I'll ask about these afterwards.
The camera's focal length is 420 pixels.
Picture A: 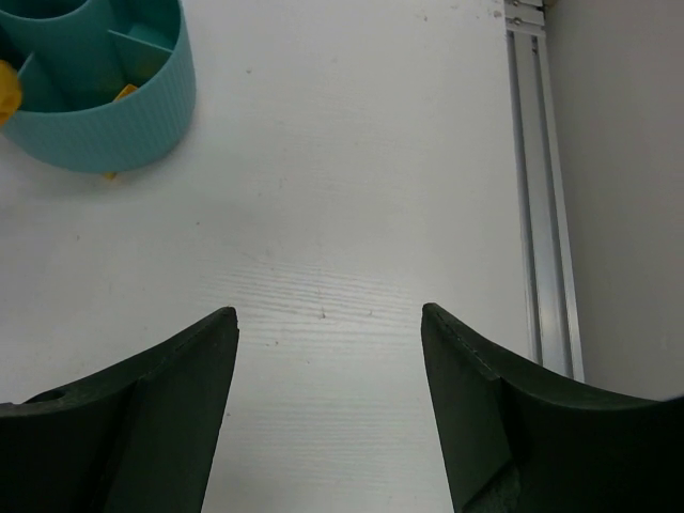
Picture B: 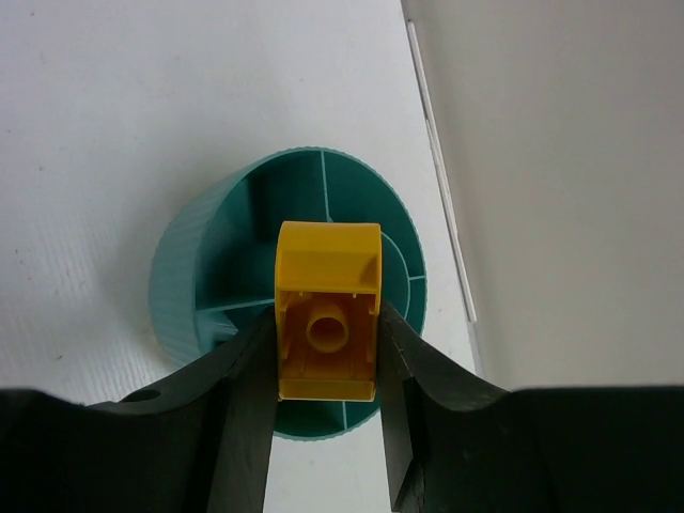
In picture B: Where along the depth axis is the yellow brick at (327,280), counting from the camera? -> 12.8 centimeters
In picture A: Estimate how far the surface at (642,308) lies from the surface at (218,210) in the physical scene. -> 36.2 centimeters
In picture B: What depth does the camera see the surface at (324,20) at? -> 34.7 centimeters
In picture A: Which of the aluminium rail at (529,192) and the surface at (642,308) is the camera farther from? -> The aluminium rail at (529,192)
